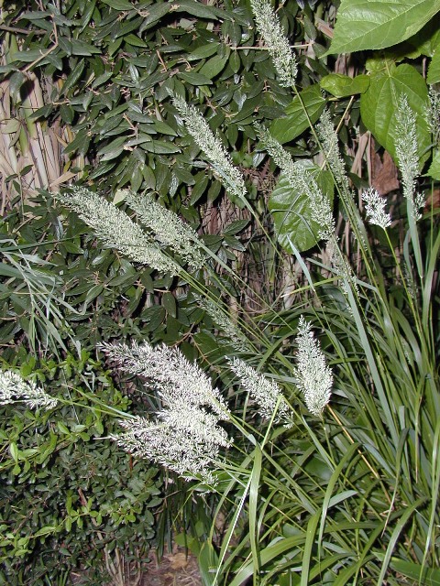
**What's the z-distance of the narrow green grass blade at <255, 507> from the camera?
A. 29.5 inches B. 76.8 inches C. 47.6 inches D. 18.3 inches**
C

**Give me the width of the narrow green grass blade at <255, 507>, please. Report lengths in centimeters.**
1.0 centimeters.

